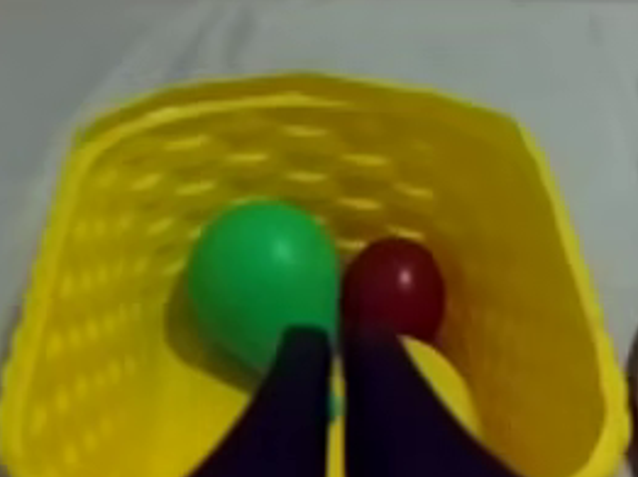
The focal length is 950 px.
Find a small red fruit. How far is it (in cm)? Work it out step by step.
Pixel: (389, 287)
Edges: (342, 284), (444, 292)
Apparent size = √((444 - 342)² + (292 - 284)²) = 102 px
Actual size ≈ 4.3 cm
Depth = focal length · actual size / apparent size = 950 · 4.3 / 102 = 40.0 cm
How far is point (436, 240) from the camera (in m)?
0.404
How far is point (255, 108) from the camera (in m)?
0.400
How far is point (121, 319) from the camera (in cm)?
36.0
